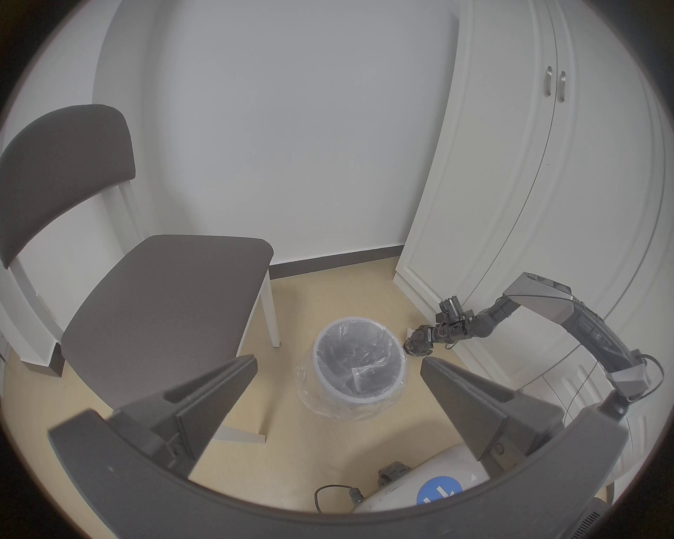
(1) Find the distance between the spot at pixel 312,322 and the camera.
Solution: 74.7 centimeters.
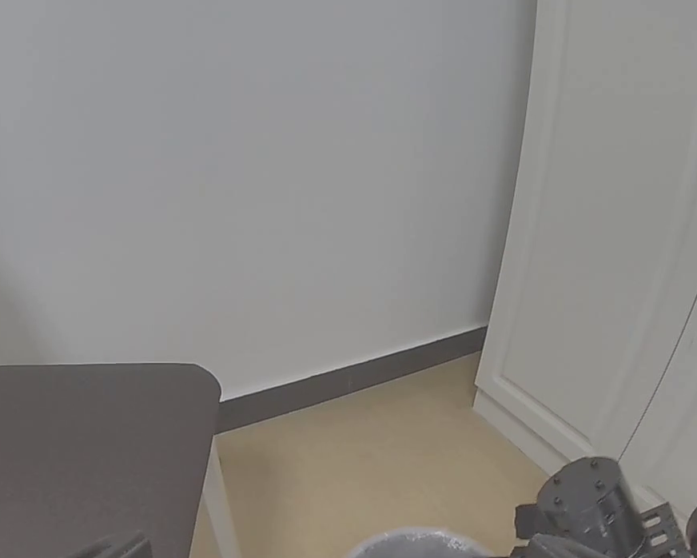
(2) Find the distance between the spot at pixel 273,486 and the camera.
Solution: 77.8 centimeters.
